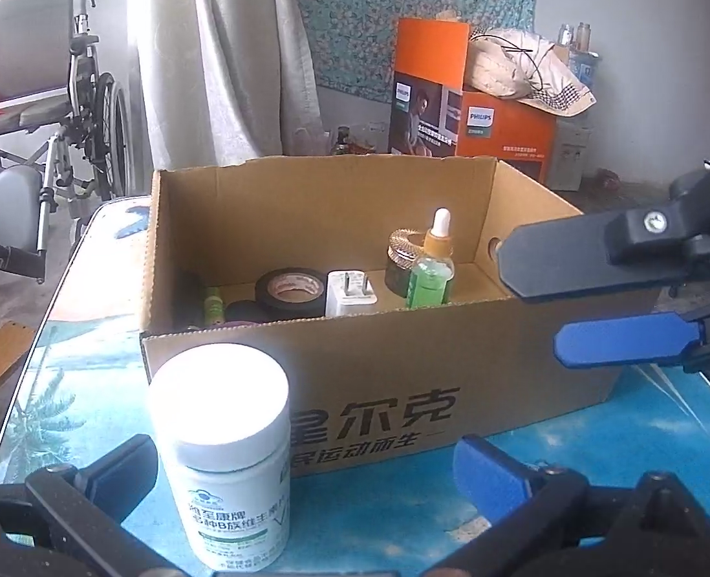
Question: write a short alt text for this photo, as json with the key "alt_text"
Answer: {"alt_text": "a robot gripper over a blue table with a white pill bottle in front of an open cardboard box of small items"}

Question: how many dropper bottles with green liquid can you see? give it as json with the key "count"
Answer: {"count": 1}

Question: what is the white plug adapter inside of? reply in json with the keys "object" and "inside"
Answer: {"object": "white plug adapter", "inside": "brown cardboard box"}

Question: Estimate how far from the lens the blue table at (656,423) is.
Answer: 32.4 centimetres

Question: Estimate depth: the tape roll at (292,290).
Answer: 40.6 centimetres

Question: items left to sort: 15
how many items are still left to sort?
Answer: there are 15 items left to sort.

